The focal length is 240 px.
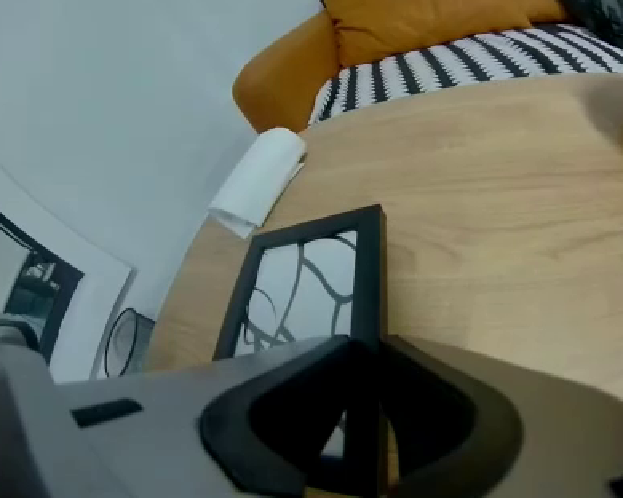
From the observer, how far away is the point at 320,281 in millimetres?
150

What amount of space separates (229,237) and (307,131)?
0.17 meters

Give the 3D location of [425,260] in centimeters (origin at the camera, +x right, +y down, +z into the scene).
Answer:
(7.0, 0.9, 13.8)

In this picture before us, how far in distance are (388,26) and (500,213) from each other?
24.99 inches

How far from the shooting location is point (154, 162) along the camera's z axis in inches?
33.81

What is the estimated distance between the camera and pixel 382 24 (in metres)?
0.45

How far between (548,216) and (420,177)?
0.10m

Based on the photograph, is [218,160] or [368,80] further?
[218,160]

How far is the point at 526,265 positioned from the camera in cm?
10.2

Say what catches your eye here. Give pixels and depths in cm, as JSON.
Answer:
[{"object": "orange sofa", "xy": [408, 10], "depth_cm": 39.9}]

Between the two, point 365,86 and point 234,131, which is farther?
point 234,131

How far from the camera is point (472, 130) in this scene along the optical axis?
163 mm

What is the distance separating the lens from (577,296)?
7.9 cm

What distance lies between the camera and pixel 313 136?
0.28 m

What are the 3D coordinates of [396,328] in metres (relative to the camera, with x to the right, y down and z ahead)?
(0.047, 0.046, 0.129)

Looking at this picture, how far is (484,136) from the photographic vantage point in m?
0.15

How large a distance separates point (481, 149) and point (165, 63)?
4.008 ft

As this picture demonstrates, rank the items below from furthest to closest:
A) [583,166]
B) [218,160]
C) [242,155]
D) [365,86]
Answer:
1. [242,155]
2. [218,160]
3. [365,86]
4. [583,166]
